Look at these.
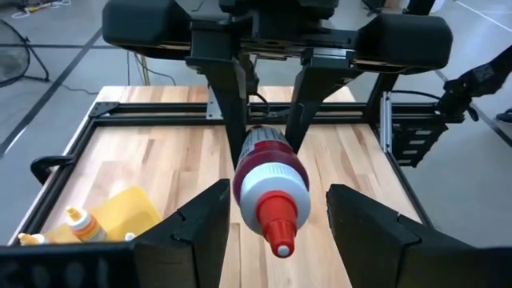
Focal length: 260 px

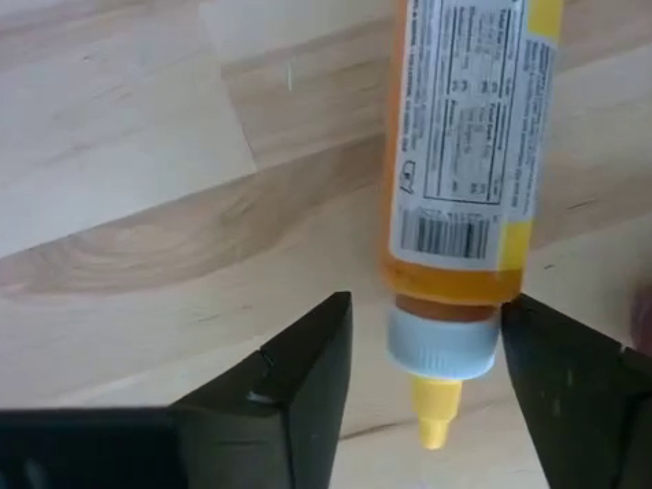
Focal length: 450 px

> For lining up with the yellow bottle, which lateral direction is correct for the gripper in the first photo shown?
left
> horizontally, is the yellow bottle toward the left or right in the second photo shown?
right
